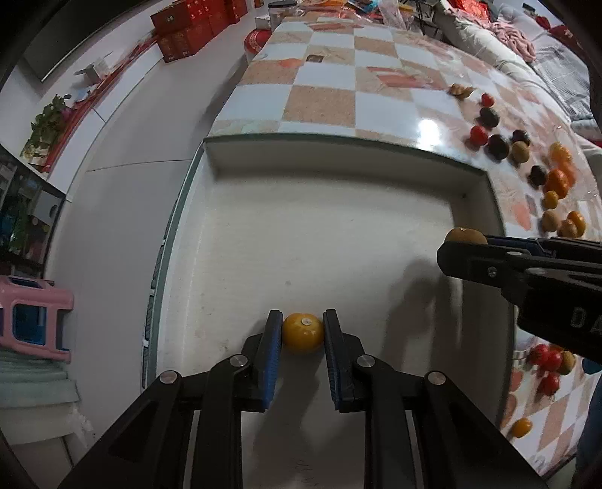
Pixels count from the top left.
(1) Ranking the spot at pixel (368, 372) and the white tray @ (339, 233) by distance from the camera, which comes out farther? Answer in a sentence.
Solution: That would be the white tray @ (339, 233).
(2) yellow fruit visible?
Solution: Yes.
